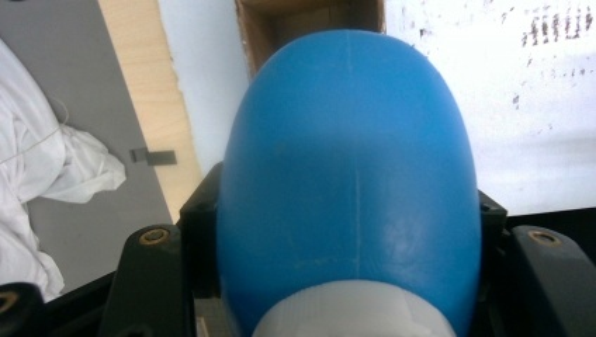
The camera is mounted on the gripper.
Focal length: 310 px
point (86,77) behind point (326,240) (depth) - 39 in
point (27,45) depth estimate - 40 in
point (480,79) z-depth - 14 in
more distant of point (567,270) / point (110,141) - Point (110,141)
